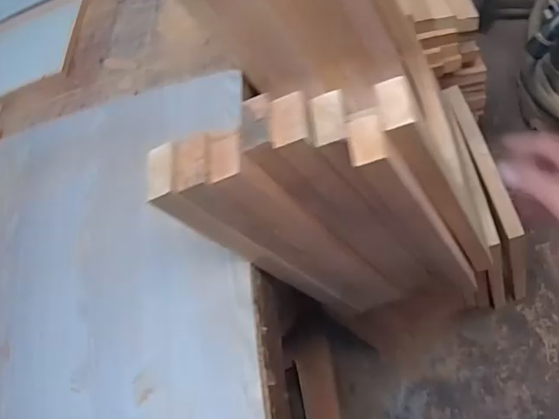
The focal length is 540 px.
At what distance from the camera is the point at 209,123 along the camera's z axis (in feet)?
2.492

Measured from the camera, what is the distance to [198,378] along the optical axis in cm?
60.9

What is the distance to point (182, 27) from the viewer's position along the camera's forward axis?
80.8 centimetres

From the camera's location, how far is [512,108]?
1.567m

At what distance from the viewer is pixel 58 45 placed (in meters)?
0.931

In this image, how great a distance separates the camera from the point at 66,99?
0.870 m

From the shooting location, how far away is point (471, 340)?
1364 millimetres

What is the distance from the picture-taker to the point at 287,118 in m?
0.510

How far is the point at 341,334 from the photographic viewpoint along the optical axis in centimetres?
134.4

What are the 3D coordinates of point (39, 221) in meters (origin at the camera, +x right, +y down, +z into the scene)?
(-0.374, 0.008, 0.771)

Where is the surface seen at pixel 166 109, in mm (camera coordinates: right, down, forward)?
(-174, -152, 795)
